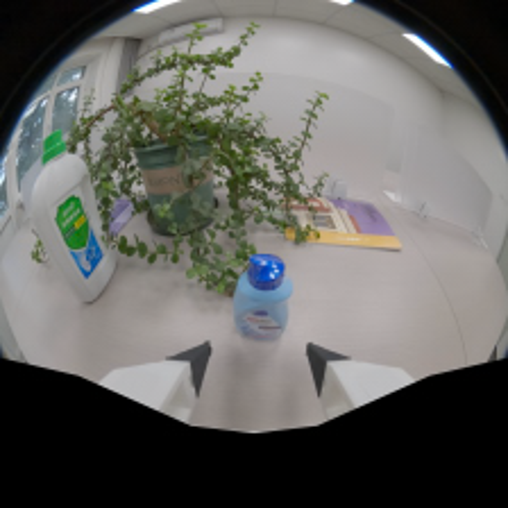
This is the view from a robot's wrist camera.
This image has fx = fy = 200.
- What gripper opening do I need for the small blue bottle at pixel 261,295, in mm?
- about 40 millimeters
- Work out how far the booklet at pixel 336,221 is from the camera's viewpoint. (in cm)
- about 38.9 centimeters
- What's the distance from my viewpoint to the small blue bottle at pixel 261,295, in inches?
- about 5.8 inches
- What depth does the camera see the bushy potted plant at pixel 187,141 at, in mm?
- about 223 millimeters
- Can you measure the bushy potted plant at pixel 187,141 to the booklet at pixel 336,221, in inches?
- about 12.7 inches
